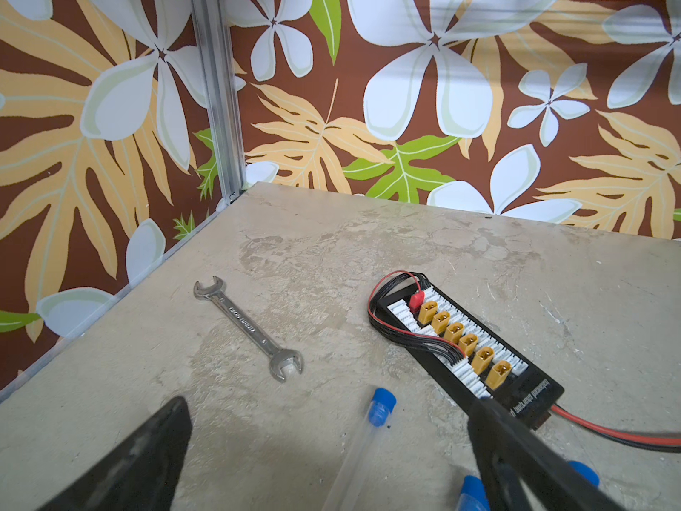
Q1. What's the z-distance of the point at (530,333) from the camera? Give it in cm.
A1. ~27.9 centimetres

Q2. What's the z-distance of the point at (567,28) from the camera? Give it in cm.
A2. ~35.8 centimetres

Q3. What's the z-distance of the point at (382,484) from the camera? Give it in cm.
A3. ~17.6 centimetres

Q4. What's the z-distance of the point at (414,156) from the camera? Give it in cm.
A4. ~47.1 centimetres

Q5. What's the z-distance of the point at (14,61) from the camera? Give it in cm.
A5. ~21.5 centimetres

